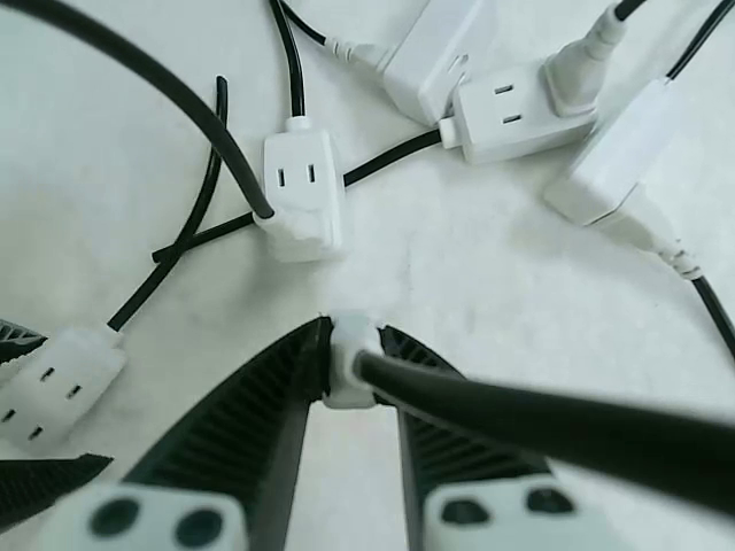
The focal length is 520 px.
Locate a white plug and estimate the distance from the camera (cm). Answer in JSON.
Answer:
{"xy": [347, 373], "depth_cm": 12.2}

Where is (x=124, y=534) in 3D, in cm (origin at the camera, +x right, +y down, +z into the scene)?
(-3.1, 3.6, 7.0)

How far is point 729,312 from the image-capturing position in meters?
0.191

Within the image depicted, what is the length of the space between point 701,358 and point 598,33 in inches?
4.71

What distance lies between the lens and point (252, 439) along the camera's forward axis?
0.305 feet

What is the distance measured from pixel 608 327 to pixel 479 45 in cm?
11.9

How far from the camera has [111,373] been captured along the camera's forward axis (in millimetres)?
219

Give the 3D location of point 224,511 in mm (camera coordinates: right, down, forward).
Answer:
(-19, 34, 74)

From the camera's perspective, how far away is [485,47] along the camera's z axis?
0.210 metres

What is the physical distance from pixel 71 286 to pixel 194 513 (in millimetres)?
197

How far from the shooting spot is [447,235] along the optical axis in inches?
8.28

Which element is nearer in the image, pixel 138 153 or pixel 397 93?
pixel 397 93

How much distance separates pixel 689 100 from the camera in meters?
0.205

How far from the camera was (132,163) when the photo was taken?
24.0cm

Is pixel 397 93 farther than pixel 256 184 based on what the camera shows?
Yes

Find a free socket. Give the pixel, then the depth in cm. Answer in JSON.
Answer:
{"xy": [304, 185], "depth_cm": 19.7}

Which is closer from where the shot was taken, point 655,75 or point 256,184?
point 256,184

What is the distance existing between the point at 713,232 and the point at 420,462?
0.557ft

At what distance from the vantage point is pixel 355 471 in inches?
8.05
